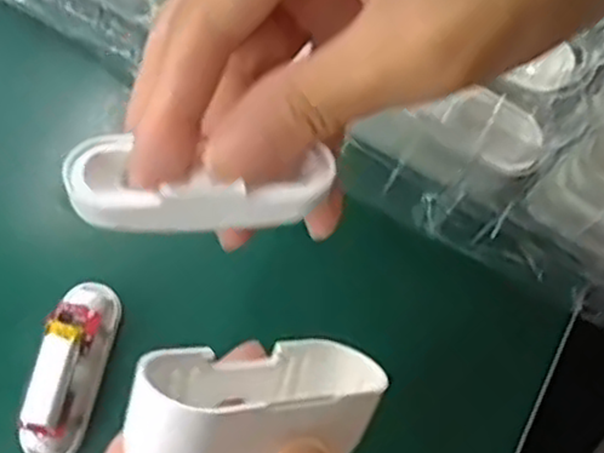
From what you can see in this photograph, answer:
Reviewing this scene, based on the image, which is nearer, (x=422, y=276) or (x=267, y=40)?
(x=267, y=40)

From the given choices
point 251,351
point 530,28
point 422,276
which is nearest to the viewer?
point 530,28

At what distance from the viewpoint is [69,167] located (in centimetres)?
19.5

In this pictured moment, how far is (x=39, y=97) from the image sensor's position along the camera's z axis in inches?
14.85

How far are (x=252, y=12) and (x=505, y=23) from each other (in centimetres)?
5.5

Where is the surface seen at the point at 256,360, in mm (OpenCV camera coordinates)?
(-11, 32, 195)

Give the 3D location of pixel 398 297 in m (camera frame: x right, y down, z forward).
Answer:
(0.037, 0.027, 0.313)

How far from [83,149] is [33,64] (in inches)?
7.81

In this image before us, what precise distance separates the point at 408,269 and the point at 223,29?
15.5cm

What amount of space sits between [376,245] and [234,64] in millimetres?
120

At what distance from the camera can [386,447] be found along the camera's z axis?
0.303 metres

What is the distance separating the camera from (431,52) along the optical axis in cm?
17.5

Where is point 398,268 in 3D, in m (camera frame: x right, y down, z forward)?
(0.037, 0.016, 0.313)

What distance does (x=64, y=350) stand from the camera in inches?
10.33

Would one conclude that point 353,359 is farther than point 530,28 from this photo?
Yes

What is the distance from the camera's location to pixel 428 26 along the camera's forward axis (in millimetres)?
174

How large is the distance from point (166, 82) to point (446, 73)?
0.064 metres

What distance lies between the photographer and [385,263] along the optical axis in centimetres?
31.4

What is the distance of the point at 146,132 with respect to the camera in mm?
189

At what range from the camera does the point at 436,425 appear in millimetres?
302

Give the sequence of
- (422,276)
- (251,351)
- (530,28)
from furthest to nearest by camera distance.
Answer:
(422,276)
(251,351)
(530,28)

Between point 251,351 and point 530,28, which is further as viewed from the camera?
point 251,351
